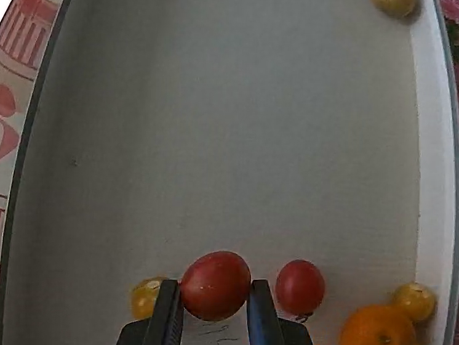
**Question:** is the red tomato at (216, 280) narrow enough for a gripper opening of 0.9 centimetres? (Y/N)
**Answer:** N.

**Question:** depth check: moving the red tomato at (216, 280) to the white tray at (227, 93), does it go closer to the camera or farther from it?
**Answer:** Farther.

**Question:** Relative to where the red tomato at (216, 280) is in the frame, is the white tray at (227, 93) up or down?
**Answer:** Up.

